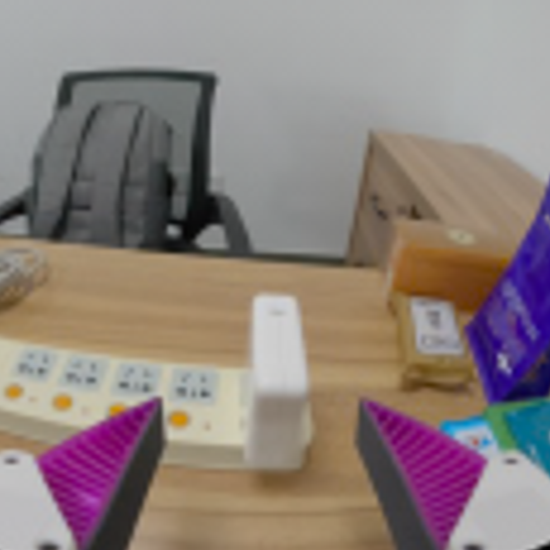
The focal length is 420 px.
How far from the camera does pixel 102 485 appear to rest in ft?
0.318

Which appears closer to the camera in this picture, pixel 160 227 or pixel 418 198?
pixel 418 198

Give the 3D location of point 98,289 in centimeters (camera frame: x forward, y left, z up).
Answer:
(41.9, 18.8, -1.7)

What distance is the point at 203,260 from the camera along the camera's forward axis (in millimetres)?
487

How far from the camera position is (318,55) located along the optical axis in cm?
133.3

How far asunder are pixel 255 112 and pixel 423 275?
1.197 metres

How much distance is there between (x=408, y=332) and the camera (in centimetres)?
36.9

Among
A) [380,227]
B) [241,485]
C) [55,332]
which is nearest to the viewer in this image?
[241,485]

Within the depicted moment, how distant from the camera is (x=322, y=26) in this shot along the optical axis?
127.5 centimetres

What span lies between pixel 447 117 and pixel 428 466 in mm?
1655

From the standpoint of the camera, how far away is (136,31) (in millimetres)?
1234

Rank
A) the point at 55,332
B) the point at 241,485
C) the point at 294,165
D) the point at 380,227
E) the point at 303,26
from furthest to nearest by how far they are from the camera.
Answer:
the point at 294,165 > the point at 303,26 > the point at 380,227 > the point at 55,332 > the point at 241,485

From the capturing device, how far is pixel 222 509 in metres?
0.241

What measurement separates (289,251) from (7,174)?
1.272 metres

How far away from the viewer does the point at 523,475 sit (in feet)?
0.289

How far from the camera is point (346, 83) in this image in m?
1.395

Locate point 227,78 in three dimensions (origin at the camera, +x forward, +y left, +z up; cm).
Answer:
(136.3, 16.7, 69.2)

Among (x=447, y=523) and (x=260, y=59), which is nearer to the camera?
(x=447, y=523)

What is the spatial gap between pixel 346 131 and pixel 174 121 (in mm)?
788

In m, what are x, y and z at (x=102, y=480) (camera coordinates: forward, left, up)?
(0.099, 0.047, -0.058)

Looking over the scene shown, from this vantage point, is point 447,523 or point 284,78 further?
point 284,78

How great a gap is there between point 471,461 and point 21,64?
175.3 centimetres

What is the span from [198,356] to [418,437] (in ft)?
0.859
